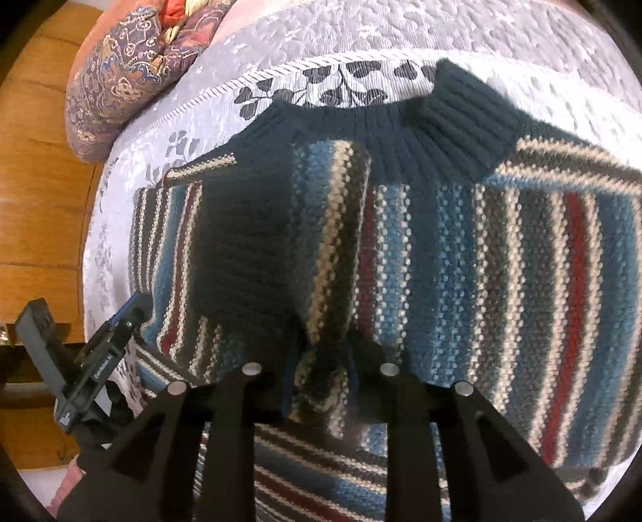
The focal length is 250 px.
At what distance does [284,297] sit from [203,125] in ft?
0.727

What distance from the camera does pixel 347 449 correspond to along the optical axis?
12.2 centimetres

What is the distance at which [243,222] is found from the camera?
5.51 inches

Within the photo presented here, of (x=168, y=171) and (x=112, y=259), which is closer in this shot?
(x=168, y=171)

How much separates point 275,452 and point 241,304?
0.120m

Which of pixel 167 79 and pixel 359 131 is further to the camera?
pixel 167 79

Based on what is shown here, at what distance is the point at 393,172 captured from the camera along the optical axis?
12.0 cm

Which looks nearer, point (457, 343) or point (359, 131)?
point (457, 343)

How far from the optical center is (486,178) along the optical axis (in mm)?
96

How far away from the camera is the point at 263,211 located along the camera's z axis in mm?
133

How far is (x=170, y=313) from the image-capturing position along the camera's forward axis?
177 millimetres

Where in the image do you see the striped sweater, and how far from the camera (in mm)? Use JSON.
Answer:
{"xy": [502, 261], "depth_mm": 88}

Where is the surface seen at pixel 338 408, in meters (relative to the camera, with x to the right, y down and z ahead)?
(0.009, 0.078, 0.117)

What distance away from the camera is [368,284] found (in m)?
0.117

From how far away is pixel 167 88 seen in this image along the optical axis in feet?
0.960

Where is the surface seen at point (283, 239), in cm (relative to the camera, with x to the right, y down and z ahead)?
(-2.0, -1.3, 12.7)

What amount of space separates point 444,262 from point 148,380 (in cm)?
34.0

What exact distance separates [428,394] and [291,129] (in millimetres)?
170
